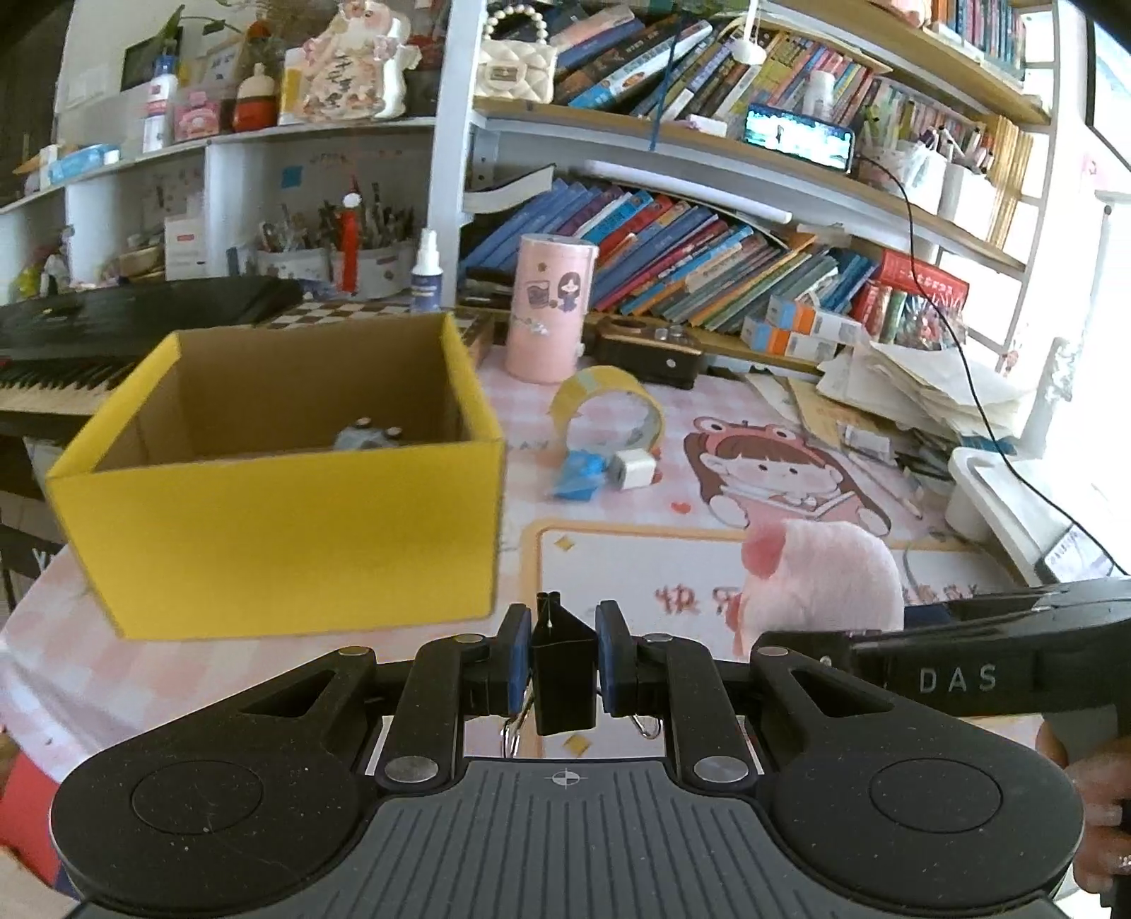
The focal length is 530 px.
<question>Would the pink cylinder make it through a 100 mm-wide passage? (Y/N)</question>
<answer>Y</answer>
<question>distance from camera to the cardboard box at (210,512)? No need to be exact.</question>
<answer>That's 199 mm.</answer>
